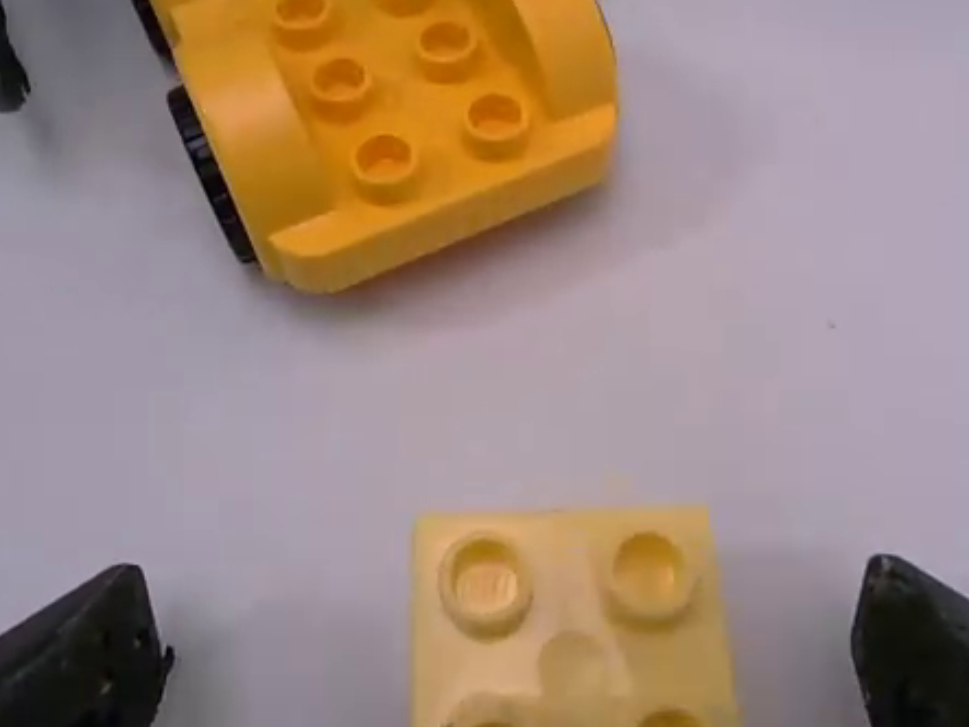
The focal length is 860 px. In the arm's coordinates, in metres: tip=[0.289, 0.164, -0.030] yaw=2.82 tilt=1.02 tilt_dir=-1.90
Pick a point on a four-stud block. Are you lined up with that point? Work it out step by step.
Four-stud block: pixel (582, 682)
Spot straight below the gripper: (507, 609)
Offset right in the picture ≈ 0.007 m
Offset up in the picture ≈ -0.009 m
Picture right, in the arm's axes = (cos(yaw), sin(yaw)) = (cos(2.82), sin(2.82)) = (-0.949, 0.316)
Picture up, in the arm's axes = (-sin(yaw), cos(yaw)) = (-0.316, -0.949)
Move = offset right · picture right + offset up · picture up = 0.007 · (-0.949, 0.316) + (-0.009) · (-0.316, -0.949) = (-0.004, 0.011) m
New position = tip + move = (0.289, 0.164) + (-0.004, 0.011) = (0.285, 0.175) m
Distance to move = √((-0.004)² + 0.011²) = 0.012 m
Lined up (within 0.02 m)? 0.012 < 0.02, so yes
